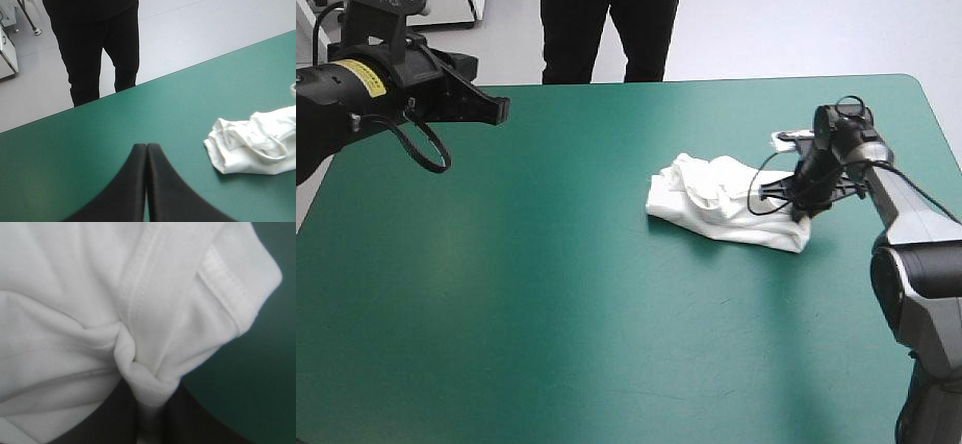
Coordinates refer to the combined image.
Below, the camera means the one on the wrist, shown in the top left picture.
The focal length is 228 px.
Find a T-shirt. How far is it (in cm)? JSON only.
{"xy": [255, 145], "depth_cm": 50.8}
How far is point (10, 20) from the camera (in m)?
2.814
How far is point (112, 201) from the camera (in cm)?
6.9
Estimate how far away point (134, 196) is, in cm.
7.1
